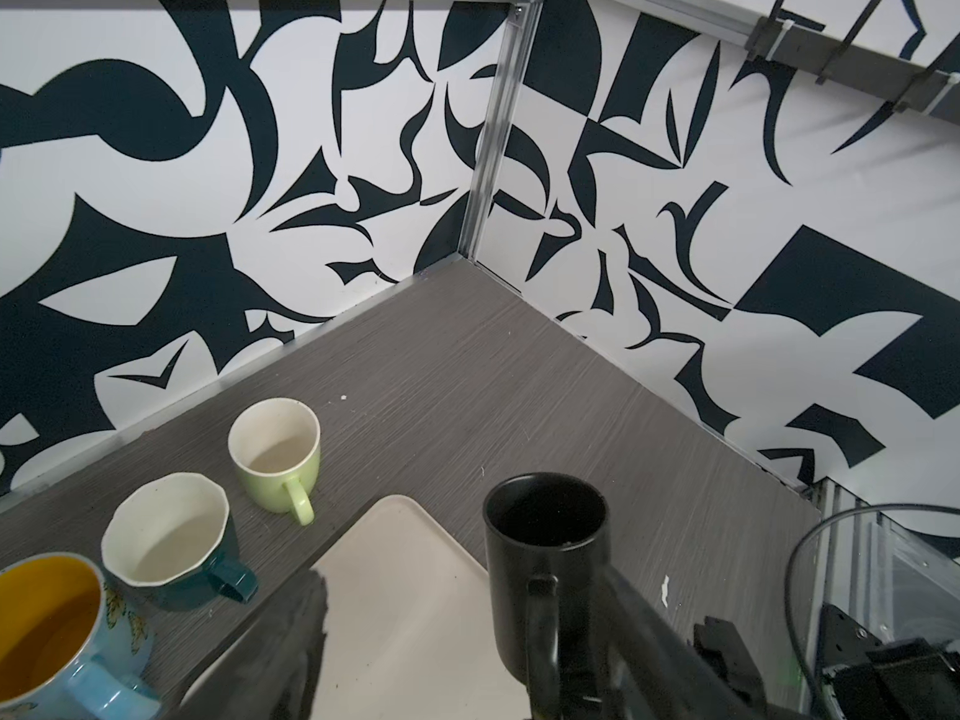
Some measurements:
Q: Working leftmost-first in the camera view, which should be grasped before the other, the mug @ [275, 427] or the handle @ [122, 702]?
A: the handle
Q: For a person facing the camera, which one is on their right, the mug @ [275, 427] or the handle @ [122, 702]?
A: the handle
